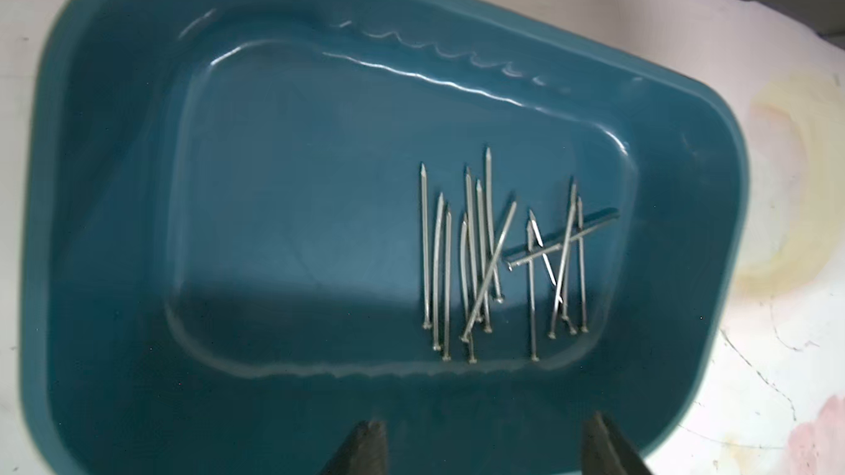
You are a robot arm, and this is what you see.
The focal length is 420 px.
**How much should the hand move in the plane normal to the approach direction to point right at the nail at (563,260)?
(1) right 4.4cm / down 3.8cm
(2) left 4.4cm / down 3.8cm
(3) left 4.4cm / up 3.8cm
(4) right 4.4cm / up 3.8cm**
1

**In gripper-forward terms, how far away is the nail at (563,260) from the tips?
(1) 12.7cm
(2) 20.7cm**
1

